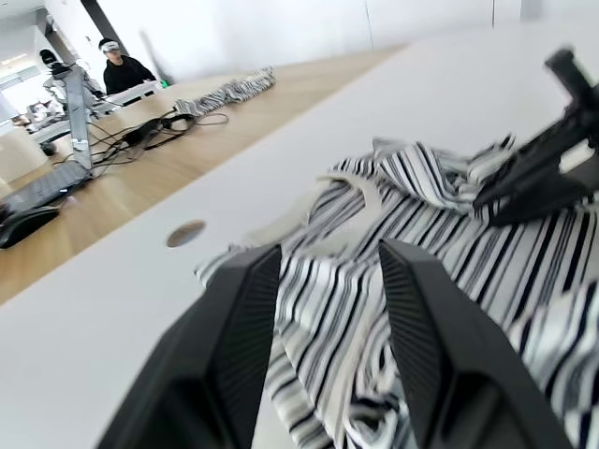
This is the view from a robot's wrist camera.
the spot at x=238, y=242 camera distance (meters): 0.29
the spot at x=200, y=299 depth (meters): 0.07
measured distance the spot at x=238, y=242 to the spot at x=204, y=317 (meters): 0.24
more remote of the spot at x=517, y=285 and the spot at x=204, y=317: spot at x=517, y=285
